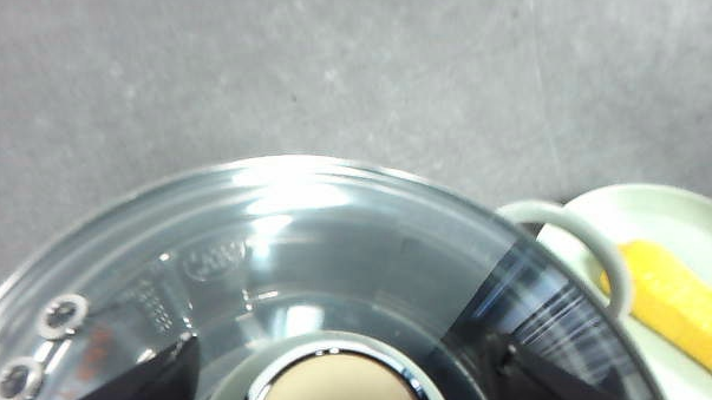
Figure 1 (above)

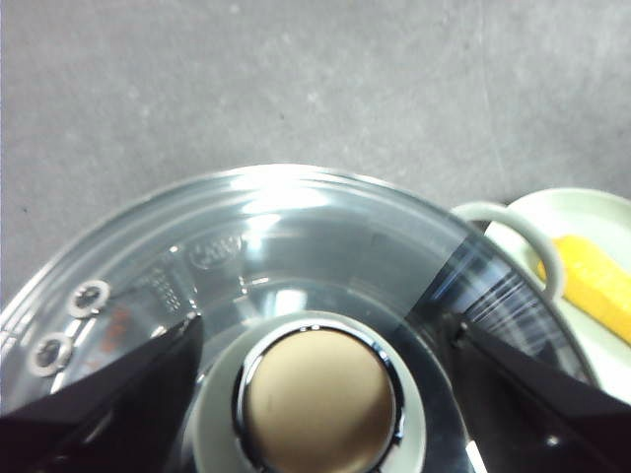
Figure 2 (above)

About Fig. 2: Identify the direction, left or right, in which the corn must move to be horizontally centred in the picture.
left

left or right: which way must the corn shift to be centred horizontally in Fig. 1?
left

